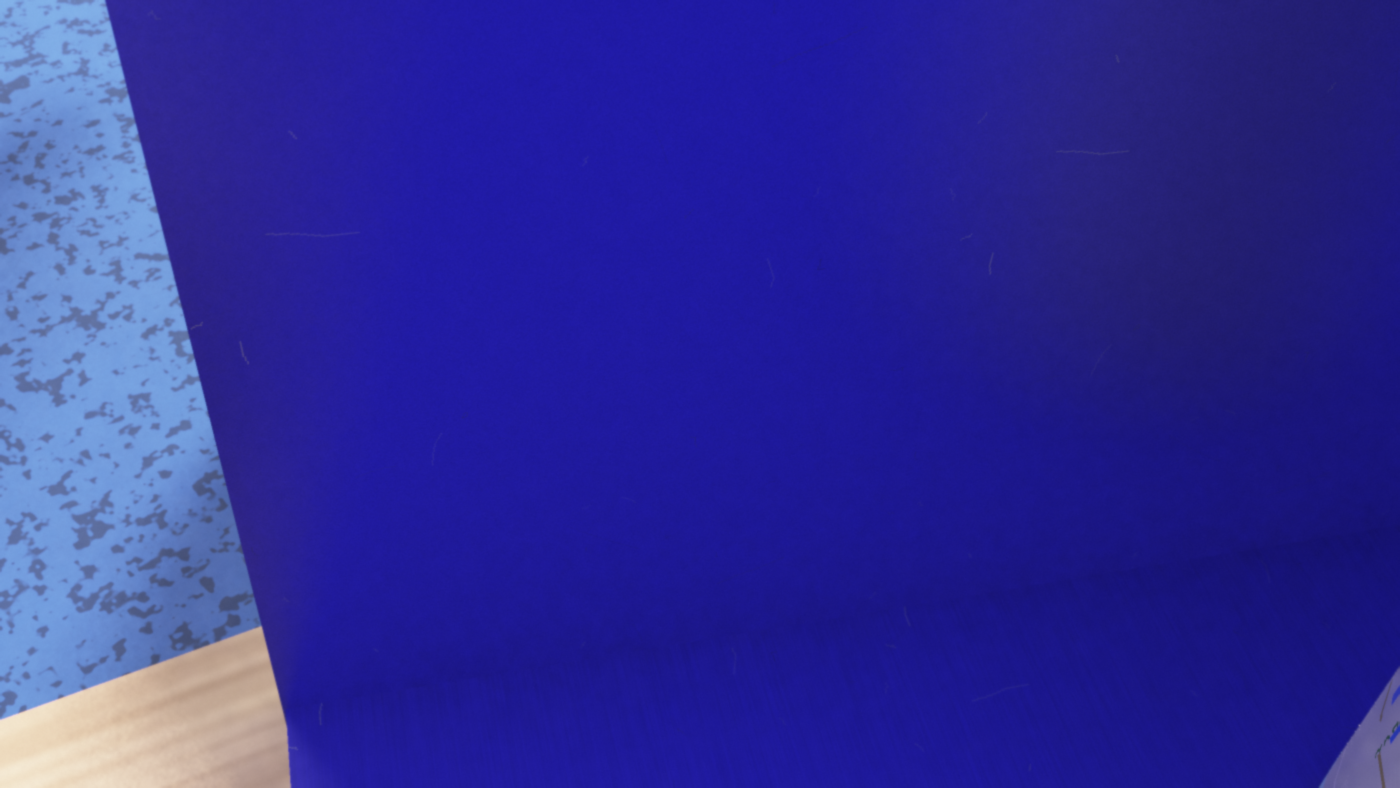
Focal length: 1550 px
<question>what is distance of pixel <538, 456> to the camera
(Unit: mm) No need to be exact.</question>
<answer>Approximately 212 millimeters.</answer>
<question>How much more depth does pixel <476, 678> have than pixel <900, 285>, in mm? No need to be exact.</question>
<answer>It's 42 millimeters deeper.</answer>
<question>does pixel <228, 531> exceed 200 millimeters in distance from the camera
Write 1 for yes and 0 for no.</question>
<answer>1</answer>
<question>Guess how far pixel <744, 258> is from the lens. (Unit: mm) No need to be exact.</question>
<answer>It's 194 millimeters away.</answer>
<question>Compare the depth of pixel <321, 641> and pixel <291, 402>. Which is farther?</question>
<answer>Pixel <321, 641> is the more distant one.</answer>
